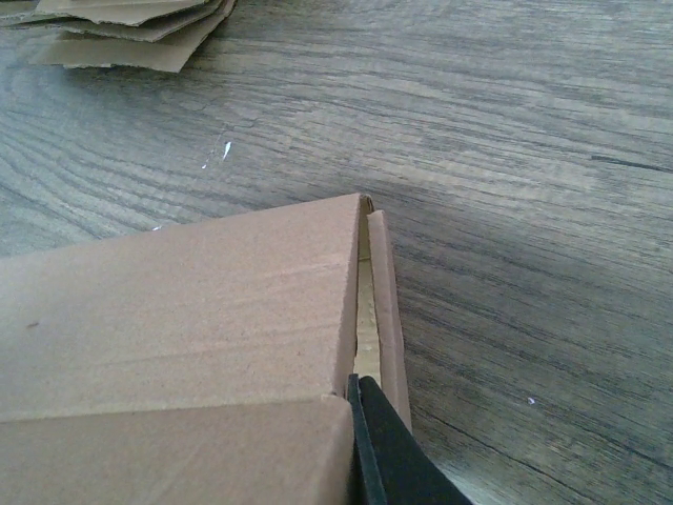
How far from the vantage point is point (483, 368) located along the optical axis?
0.524 ft

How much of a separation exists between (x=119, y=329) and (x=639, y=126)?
7.97 inches

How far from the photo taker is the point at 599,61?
180 millimetres

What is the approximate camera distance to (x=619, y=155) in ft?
0.541

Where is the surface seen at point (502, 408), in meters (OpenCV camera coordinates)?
(0.063, 0.059, 0.153)

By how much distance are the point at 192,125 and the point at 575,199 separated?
0.727 feet

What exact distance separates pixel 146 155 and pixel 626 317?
0.276m

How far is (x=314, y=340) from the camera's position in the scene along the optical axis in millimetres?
81

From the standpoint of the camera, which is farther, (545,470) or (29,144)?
(29,144)

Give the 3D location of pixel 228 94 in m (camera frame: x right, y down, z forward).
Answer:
(-0.067, -0.101, 0.261)

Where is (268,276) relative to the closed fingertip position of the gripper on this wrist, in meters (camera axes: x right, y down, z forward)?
(-0.019, -0.028, 0.011)

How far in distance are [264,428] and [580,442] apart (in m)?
0.130

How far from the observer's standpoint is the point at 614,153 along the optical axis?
0.545 feet

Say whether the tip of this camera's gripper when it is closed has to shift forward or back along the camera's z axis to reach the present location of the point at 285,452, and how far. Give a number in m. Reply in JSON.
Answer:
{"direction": "back", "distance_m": 0.035}

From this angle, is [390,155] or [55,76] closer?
[390,155]

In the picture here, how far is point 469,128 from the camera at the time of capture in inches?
7.58

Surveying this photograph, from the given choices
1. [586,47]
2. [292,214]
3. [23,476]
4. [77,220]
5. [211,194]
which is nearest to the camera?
[23,476]

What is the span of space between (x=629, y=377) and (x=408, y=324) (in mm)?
80

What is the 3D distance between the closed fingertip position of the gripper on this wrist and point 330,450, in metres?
0.038

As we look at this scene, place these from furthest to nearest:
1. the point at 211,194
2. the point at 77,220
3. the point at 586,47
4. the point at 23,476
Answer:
the point at 77,220, the point at 211,194, the point at 586,47, the point at 23,476

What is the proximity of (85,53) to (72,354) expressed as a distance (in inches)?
11.48

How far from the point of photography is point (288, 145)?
9.03 inches

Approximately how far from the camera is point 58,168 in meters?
0.303

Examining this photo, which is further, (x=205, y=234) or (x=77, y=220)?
(x=77, y=220)

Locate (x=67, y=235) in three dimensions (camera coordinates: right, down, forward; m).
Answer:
(-0.181, -0.012, 0.276)

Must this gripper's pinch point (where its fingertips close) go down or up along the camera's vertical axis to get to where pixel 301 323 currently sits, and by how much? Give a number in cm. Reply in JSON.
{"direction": "up", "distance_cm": 2.0}

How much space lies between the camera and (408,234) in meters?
0.188
